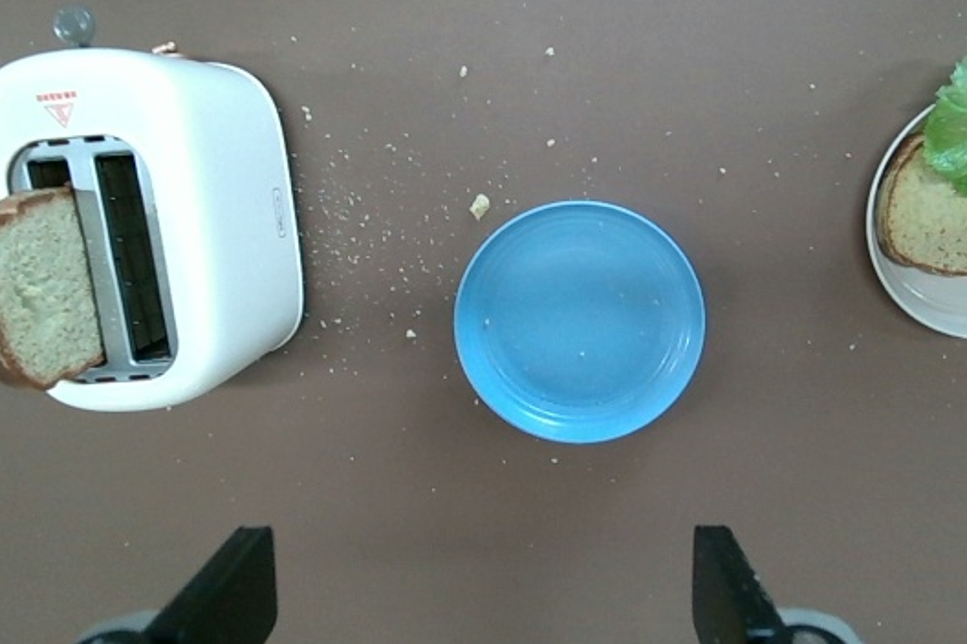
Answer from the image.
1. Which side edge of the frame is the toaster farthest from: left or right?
right
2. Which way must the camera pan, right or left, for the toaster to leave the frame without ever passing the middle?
right
